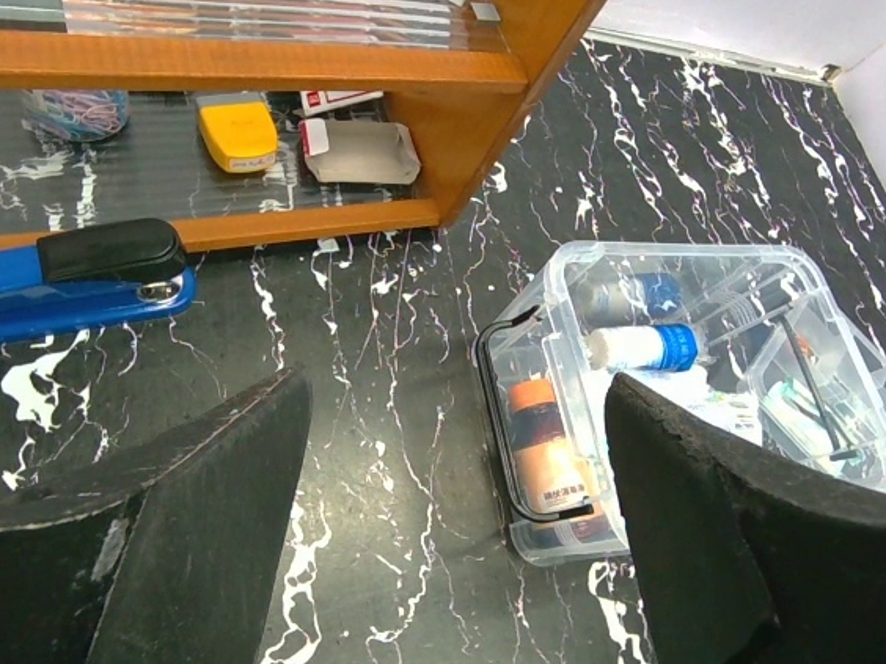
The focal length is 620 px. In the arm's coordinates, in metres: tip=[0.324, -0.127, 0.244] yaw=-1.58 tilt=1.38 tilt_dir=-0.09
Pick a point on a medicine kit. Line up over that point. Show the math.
Medicine kit: at (735, 330)
Spot straight below the gripper: (296, 527)
Error right in the picture ≈ 0.291 m
Error up in the picture ≈ 0.152 m
Picture right, in the arm's axes = (cos(yaw), sin(yaw)) = (cos(-1.58), sin(-1.58)) = (-0.009, -1.000)
Picture up, in the arm's axes = (-sin(yaw), cos(yaw)) = (1.000, -0.009)
Move = error right × picture right + error up × picture up = 0.291 × (-0.009, -1.000) + 0.152 × (1.000, -0.009) = (0.149, -0.292) m
Goal = tip + move = (0.324, -0.127) + (0.149, -0.292) = (0.473, -0.419) m
Length of the move = √(0.149² + (-0.292)²) = 0.328 m
Lined up already (within 0.02 m)? 0.328 ≥ 0.02, so no
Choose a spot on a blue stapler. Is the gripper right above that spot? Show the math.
Blue stapler: at (101, 275)
Spot straight below the gripper: (296, 527)
Error right in the picture ≈ -0.119 m
Error up in the picture ≈ 0.104 m
Picture right, in the arm's axes = (cos(yaw), sin(yaw)) = (cos(-1.58), sin(-1.58)) = (-0.009, -1.000)
Picture up, in the arm's axes = (-sin(yaw), cos(yaw)) = (1.000, -0.009)
Move = error right × picture right + error up × picture up = -0.119 × (-0.009, -1.000) + 0.104 × (1.000, -0.009) = (0.105, 0.118) m
Goal = tip + move = (0.324, -0.127) + (0.105, 0.118) = (0.429, -0.009) m
Length of the move = √(0.105² + 0.118²) = 0.158 m
Lined up (within 0.02 m)? 0.158 ≥ 0.02, so no
